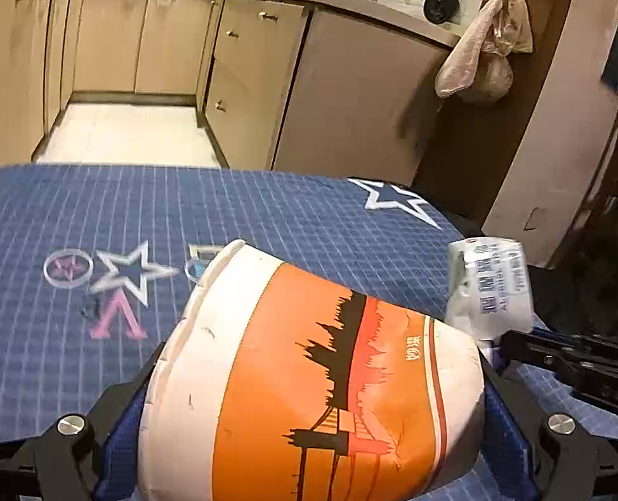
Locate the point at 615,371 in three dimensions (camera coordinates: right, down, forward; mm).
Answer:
(152, 62, 143)

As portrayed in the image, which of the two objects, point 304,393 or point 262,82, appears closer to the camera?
point 304,393

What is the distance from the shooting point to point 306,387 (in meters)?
0.091

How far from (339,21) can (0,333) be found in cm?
94.7

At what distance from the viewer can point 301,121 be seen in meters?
0.996

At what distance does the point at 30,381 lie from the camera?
0.172 m

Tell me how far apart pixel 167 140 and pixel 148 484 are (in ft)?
6.247

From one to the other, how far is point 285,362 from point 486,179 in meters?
1.086

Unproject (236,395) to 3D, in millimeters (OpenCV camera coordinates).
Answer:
(-17, 34, 85)

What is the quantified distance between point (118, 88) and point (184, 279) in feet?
7.393

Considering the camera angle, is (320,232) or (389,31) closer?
(320,232)

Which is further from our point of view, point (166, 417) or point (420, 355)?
point (420, 355)

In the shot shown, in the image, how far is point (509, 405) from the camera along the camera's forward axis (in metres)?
0.081

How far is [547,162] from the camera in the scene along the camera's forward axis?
1.054m

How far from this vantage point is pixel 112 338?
0.218 meters

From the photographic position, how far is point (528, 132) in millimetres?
925

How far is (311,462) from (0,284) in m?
0.264

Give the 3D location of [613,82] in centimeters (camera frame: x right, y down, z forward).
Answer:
(108.2, -58.5, 96.9)

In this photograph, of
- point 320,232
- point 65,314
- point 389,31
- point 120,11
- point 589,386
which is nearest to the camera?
point 589,386

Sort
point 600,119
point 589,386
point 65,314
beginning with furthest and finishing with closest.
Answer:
point 600,119 > point 65,314 > point 589,386

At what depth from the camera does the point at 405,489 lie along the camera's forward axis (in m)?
0.080

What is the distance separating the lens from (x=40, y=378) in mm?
177

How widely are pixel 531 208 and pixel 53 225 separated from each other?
132.2 cm
